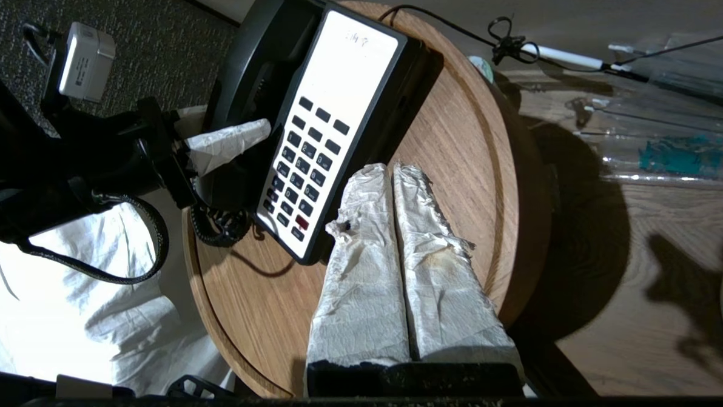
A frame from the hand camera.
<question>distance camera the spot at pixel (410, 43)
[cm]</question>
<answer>~26.9cm.</answer>
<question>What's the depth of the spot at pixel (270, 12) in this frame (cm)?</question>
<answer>~30.2cm.</answer>
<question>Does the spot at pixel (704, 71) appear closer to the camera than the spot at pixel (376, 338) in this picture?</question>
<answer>No.</answer>
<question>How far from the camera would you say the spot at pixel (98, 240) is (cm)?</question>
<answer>~59.0cm.</answer>
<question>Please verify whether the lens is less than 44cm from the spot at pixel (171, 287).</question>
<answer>No.</answer>
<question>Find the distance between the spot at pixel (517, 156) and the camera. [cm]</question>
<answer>~26.5cm.</answer>
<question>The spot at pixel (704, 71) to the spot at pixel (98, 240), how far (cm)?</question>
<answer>~89.3cm.</answer>
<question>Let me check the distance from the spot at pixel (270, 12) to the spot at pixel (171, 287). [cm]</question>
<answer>~55.1cm.</answer>
